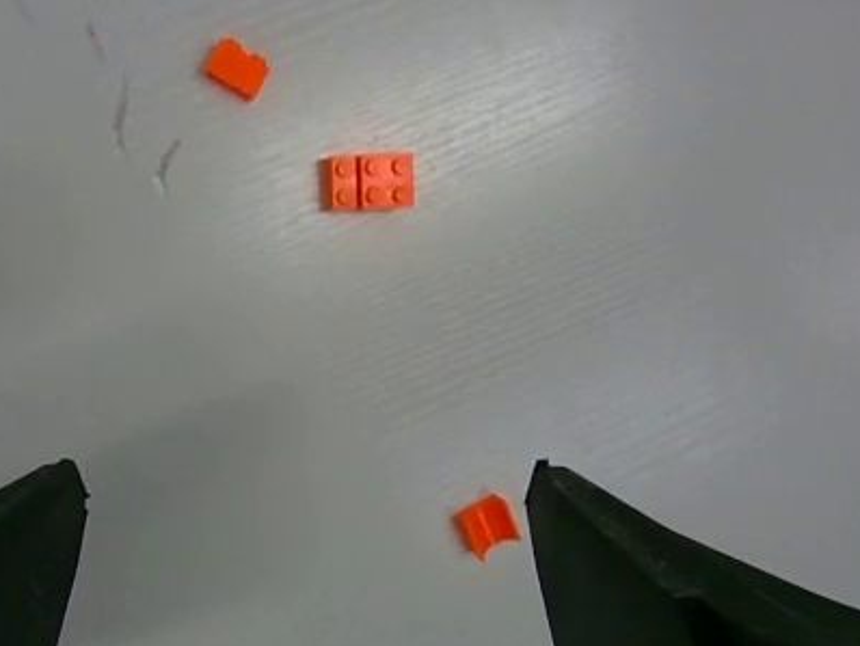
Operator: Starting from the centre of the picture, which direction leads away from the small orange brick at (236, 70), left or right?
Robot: right
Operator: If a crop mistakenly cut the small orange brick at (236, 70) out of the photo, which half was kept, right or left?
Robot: right
